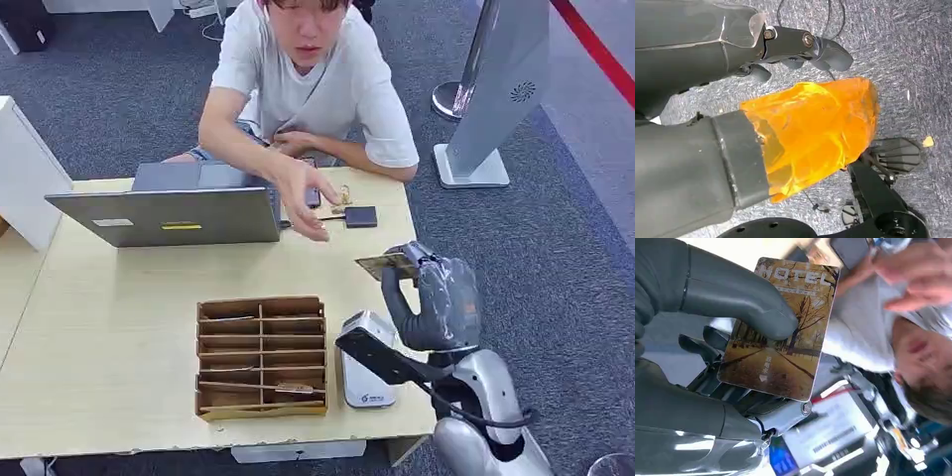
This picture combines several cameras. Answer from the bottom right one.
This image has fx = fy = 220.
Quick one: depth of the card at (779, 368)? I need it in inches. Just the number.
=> 4.7
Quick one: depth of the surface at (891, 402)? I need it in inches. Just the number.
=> 67.4
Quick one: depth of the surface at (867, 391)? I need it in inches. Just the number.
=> 66.7
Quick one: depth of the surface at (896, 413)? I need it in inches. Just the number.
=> 66.2
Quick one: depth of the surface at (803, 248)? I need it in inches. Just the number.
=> 17.7
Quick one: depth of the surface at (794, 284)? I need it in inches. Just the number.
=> 5.1
